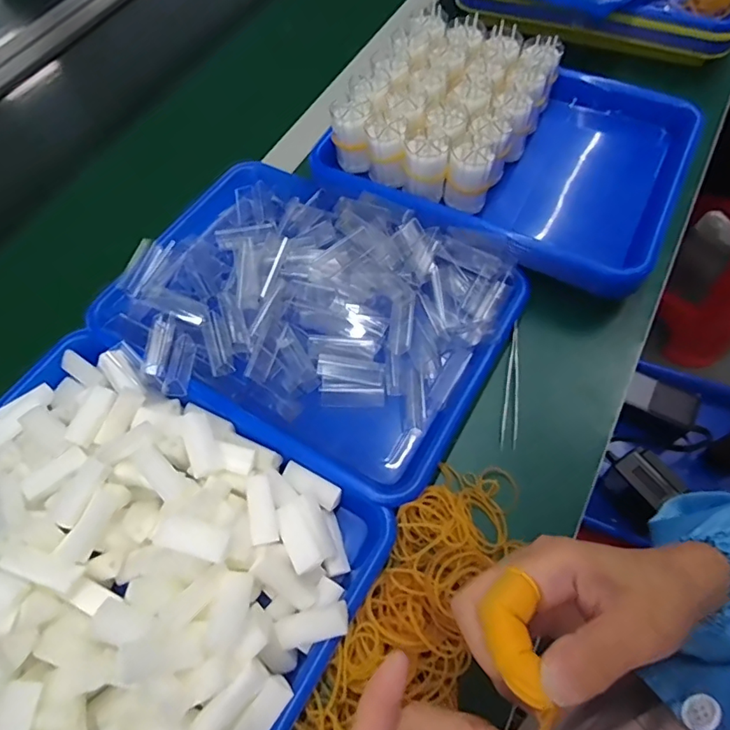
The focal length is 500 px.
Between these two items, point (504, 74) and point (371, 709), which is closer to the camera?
point (371, 709)

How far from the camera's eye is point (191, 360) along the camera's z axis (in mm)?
424

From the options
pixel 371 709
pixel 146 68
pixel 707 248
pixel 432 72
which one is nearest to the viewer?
pixel 371 709

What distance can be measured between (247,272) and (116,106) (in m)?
1.512

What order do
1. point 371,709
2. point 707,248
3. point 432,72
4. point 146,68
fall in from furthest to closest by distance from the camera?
point 146,68
point 707,248
point 432,72
point 371,709

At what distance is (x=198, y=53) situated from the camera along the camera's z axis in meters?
1.637

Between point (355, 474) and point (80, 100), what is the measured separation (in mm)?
1704

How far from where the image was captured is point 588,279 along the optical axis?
1.418 ft

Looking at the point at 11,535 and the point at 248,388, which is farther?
the point at 248,388

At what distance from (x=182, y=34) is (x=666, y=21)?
1501 mm

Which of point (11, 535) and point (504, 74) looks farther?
point (504, 74)

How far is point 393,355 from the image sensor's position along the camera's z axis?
1.391 ft

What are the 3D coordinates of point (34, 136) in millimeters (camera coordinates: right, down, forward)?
(-991, -685, 1505)

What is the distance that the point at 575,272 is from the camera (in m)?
0.434

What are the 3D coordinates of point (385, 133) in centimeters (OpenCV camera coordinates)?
(1.9, -21.1, 45.7)

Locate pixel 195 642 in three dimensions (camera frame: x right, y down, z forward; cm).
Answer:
(-10.2, 16.7, 30.2)

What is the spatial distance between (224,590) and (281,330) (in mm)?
208

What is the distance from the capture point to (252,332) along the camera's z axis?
429 mm

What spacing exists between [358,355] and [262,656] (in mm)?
229

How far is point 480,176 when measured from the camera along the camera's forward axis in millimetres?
442

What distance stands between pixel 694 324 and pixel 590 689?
4.161ft

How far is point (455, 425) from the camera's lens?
1.313 feet

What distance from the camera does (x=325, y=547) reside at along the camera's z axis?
1.109 ft
